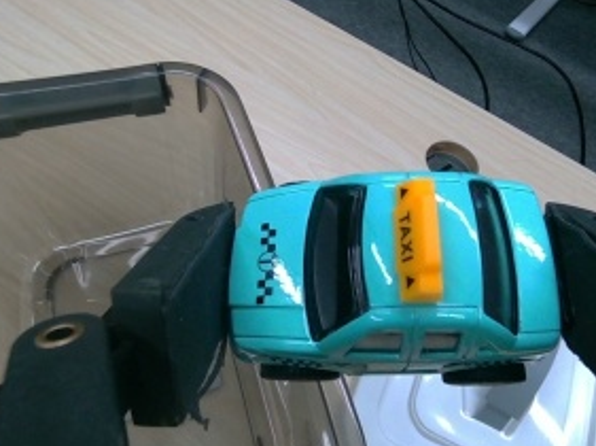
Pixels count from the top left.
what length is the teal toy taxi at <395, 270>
59 millimetres
